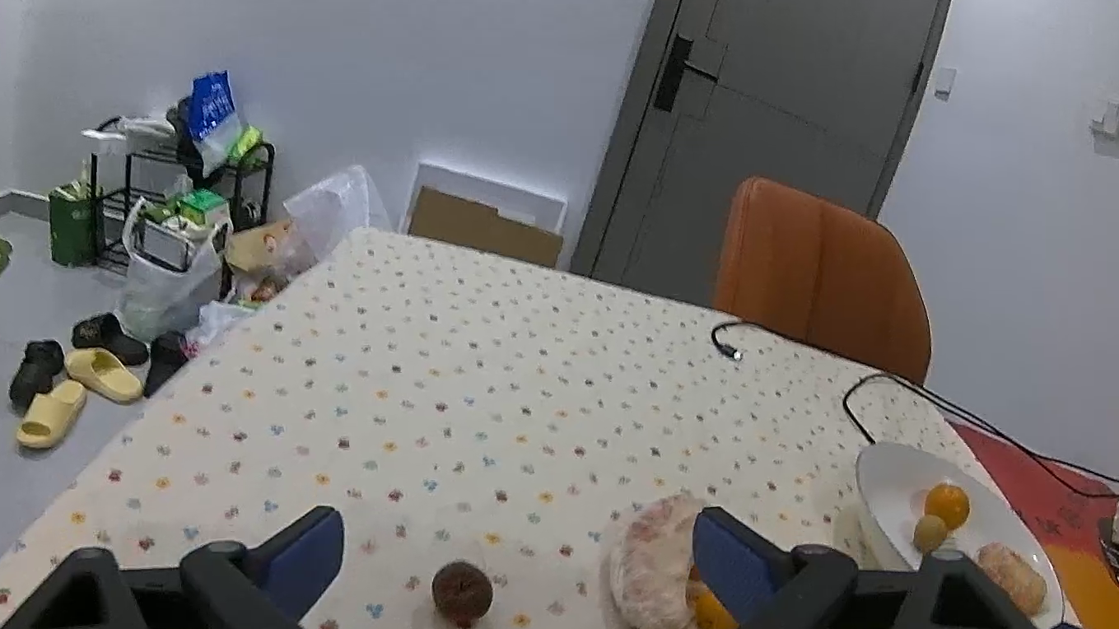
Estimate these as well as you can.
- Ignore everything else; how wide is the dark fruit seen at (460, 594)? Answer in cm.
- 2.6 centimeters
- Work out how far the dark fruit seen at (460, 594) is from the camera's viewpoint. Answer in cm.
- 23.1 centimeters
